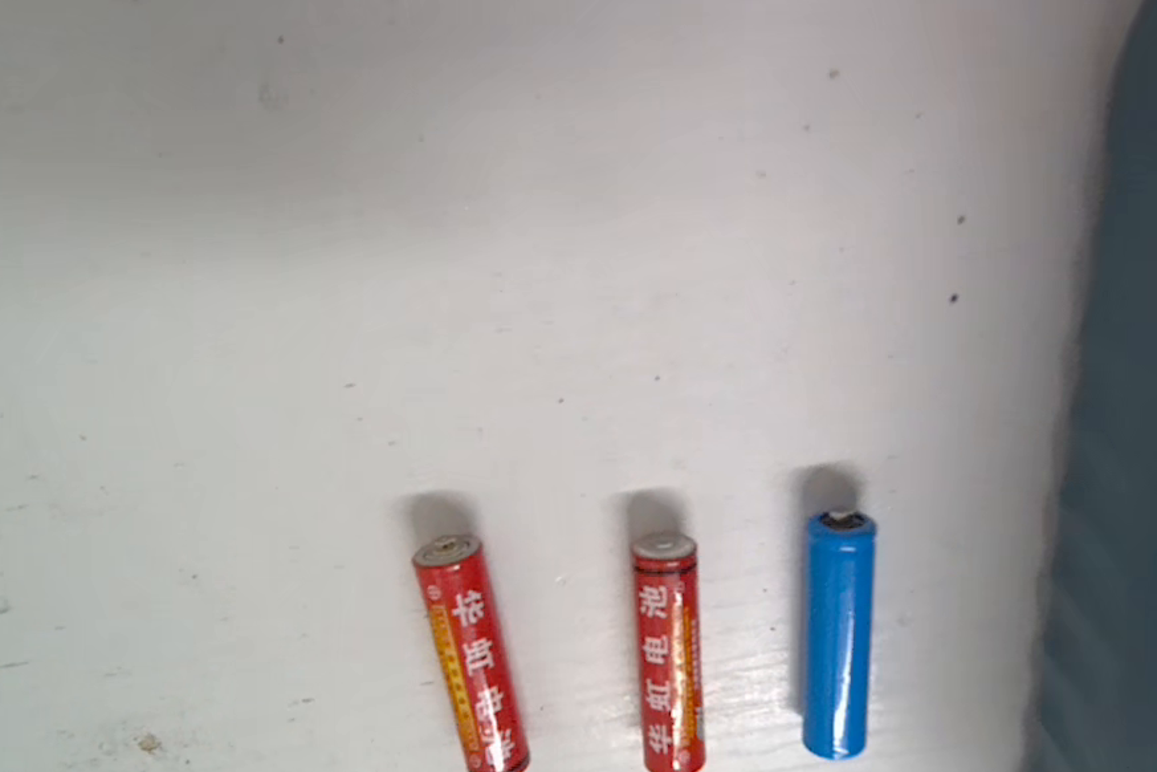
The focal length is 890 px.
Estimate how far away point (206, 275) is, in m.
0.155
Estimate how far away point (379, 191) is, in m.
0.153
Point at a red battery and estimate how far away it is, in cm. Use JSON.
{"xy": [451, 565], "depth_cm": 16.5}
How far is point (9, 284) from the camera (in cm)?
15.3
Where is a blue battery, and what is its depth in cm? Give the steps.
Position in the image: (839, 532)
Edges: (834, 758), (841, 513)
Span in the image = √((841 − 834)² + (758 − 513)²) = 245 px
Physical span ≈ 4.9 cm
Distance from the camera = focal length × physical span ÷ span in the image = 890 × 4.9 ÷ 245 = 17.8 cm
